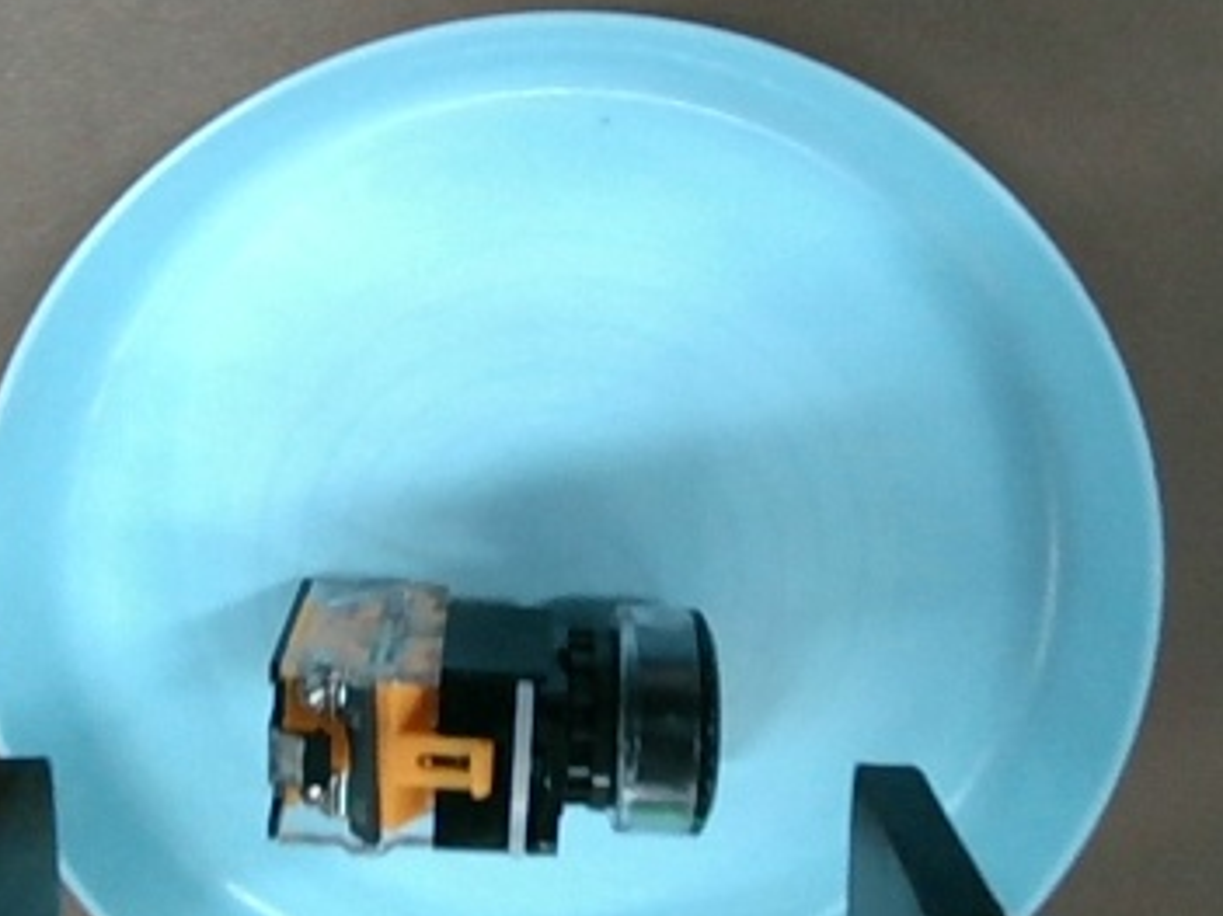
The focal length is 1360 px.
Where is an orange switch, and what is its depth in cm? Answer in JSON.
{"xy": [475, 719], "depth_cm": 19.5}
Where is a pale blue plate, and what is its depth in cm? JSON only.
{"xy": [562, 318], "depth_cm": 21.5}
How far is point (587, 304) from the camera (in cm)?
21.5
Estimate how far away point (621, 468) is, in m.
0.22
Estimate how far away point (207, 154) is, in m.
0.20
